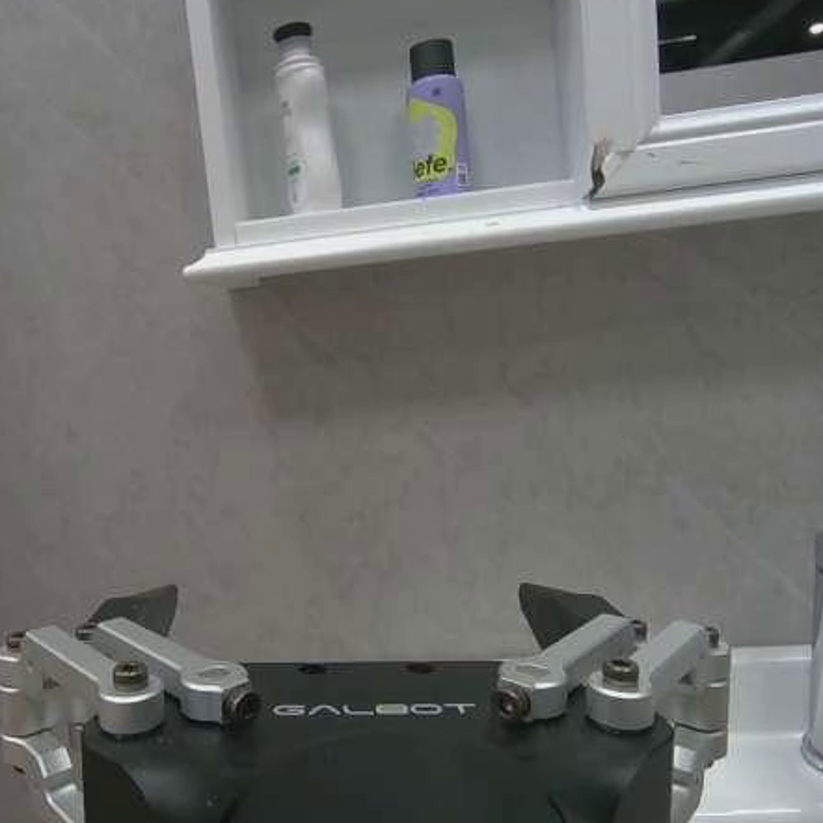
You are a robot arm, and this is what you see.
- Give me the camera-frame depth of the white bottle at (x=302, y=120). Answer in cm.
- It's 56.3 cm away.
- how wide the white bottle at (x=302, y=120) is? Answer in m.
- 0.038 m wide.
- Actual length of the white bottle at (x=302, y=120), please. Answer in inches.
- About 5.3 in.
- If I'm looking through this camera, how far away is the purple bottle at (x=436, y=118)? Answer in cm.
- It's 55.1 cm away.
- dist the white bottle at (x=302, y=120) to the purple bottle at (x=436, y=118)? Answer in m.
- That's roughly 0.102 m.
